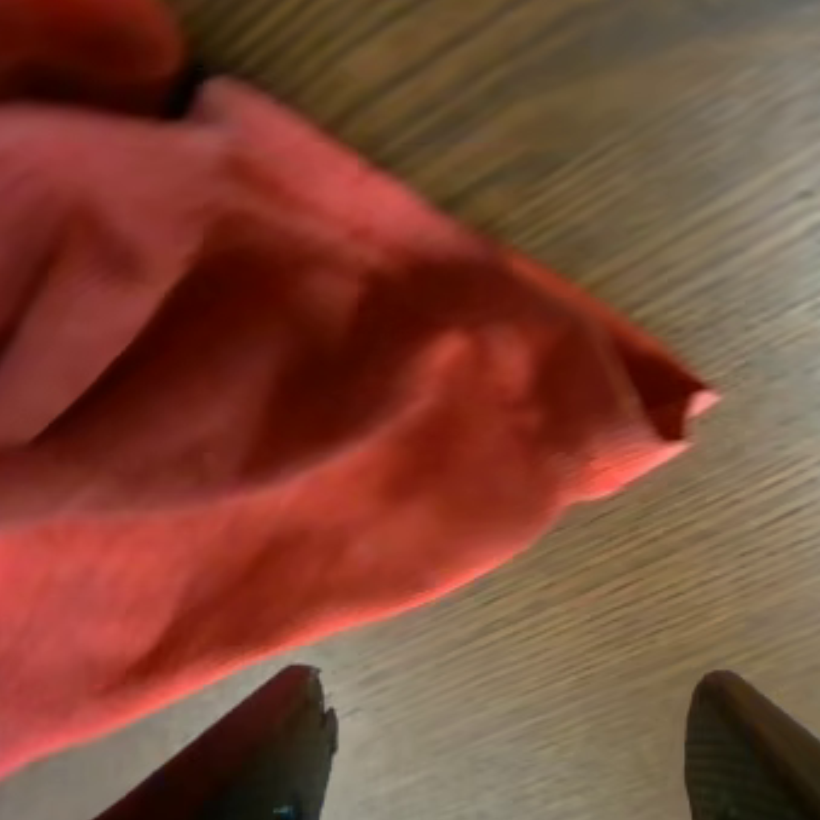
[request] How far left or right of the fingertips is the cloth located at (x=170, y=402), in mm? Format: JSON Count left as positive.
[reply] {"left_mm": 45}
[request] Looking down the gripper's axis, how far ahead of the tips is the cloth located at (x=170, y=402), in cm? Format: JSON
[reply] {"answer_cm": 2.4}
